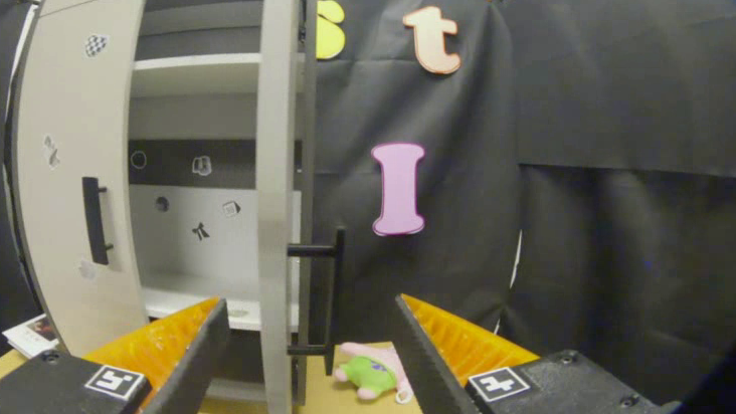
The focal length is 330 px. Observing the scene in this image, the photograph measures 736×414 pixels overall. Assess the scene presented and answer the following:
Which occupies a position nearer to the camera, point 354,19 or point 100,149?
point 100,149

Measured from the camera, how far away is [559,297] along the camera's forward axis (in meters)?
0.90

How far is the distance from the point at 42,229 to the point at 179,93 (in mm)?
442

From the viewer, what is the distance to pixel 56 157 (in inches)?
12.54

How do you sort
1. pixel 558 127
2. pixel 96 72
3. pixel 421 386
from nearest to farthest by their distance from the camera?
pixel 421 386, pixel 96 72, pixel 558 127

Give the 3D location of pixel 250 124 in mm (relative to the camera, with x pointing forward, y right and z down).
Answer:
(675, -264, -215)

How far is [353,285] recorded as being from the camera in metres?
1.05

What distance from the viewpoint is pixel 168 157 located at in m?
0.66

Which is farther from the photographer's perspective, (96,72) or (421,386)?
(96,72)

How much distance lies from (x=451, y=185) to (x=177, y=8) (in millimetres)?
964

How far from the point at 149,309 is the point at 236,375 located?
27.8cm

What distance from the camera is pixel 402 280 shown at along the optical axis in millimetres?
1095

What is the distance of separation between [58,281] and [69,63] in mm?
441

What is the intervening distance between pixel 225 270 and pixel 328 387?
438 mm

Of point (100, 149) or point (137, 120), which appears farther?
point (137, 120)

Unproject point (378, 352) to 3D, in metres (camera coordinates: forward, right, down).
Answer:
(0.773, 0.044, 0.433)

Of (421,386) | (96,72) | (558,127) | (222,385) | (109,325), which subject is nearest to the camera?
(421,386)

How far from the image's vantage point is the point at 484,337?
4.36 inches

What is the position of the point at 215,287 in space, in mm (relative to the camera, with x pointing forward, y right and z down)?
(658, -340, 220)

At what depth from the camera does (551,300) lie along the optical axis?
0.93m

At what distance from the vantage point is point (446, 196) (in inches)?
41.90

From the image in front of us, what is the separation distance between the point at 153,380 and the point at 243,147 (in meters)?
0.69

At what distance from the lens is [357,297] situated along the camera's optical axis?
1068mm
